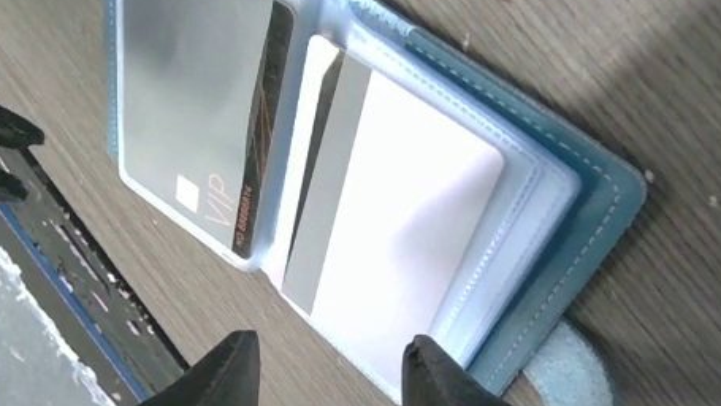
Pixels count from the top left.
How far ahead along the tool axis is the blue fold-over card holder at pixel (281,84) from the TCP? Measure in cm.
Approx. 5.4 centimetres.
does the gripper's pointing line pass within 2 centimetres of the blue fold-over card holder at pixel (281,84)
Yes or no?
No.
